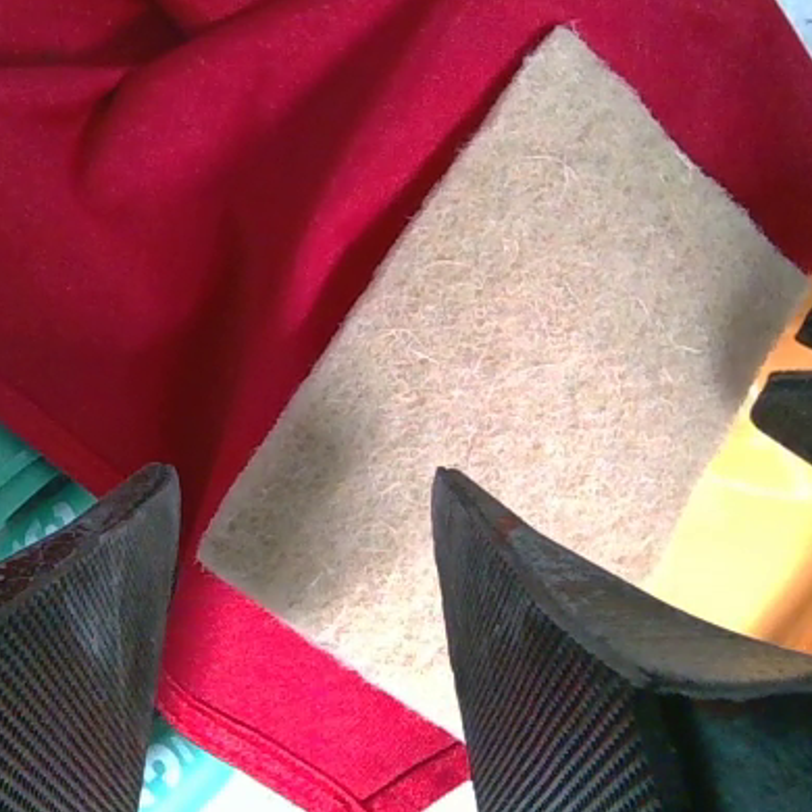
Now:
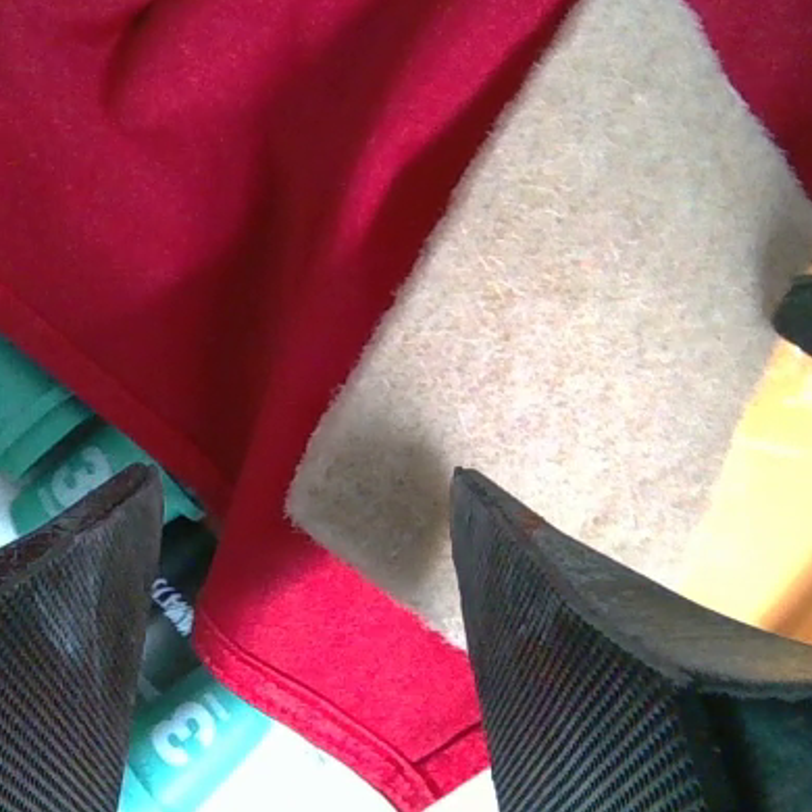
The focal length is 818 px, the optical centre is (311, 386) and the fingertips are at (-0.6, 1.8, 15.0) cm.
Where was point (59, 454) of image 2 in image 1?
[32, 509]
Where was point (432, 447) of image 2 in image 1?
[339, 505]
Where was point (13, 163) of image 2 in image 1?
out of view
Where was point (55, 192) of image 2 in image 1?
[23, 265]
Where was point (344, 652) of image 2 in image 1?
[290, 697]
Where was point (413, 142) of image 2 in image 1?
[355, 218]
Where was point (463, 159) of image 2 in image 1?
[389, 237]
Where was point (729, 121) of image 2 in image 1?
[679, 185]
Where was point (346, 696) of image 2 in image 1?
[295, 738]
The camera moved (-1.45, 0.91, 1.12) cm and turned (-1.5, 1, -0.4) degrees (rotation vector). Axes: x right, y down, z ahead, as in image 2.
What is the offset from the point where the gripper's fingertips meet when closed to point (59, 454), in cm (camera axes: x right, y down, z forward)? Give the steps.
Match in image 1: (32, 509)
Lens distortion: small
With the camera's turn undone = (32, 509) rotated by (1.5, -1, 0.4) degrees = (16, 486)
Parallax in x = 16 − 59 = -43 px
Pixels from centre = 16 − 311 = -295 px
Depth = (focal length × move right − pixels from centre × move ahead) ÷ parallax = (818 × (-1.45) − (-295) × 1.12) ÷ (-43) = (-1186.1 − (-330.4)) ÷ (-43) = -855.7 ÷ (-43) = 19.9 cm
Right of the camera = (x − centre x) × depth ÷ focal length = (59 − 311) × 19.9 ÷ 818 = -6.1 cm
Down from the camera = (y − centre y) × depth ÷ focal length = (454 − 386) × 19.9 ÷ 818 = 1.7 cm
From the fingertips = (right, down, depth) − fingertips = (-6.1, 1.7, 19.9) − (-0.6, 1.8, 15.0) = (-5.5, -0.1, 4.9) cm
Would the fingertips close on that exact spot? no
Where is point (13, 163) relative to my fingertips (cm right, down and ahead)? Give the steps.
Match in image 1: out of view, so can't triangulate
Estimated depth ≈ 16.9 cm
Right of the camera = (x − centre x) × depth ÷ focal length = (13 − 311) × 16.9 ÷ 818 = -6.2 cm
Down from the camera = (y − centre y) × depth ÷ focal length = (163 − 386) × 16.9 ÷ 818 = -4.6 cm
From the fingertips = (right, down, depth) − fingertips = (-6.2, -4.6, 16.9) − (-0.6, 1.8, 15.0) = (-5.6, -6.4, 1.9) cm
Would the fingertips close on that exact spot? no
